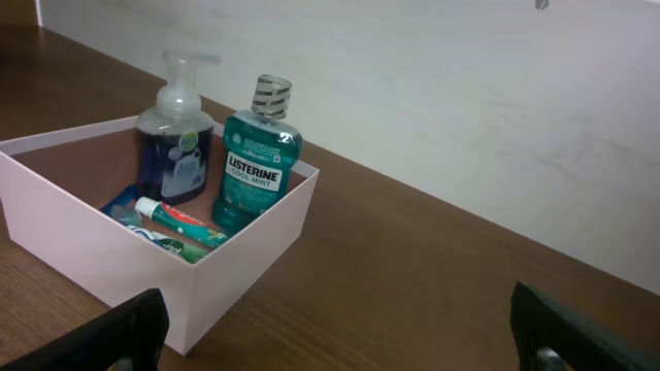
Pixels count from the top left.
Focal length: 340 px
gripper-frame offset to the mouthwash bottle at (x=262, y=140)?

left 0.061 m, then down 0.021 m, then forward 0.226 m

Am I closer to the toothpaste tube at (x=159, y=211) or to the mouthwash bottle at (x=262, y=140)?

mouthwash bottle

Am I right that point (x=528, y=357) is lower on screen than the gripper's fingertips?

yes

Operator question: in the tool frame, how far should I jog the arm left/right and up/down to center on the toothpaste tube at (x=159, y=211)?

left 0.175 m, then down 0.097 m

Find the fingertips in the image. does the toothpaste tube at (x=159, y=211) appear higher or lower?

higher

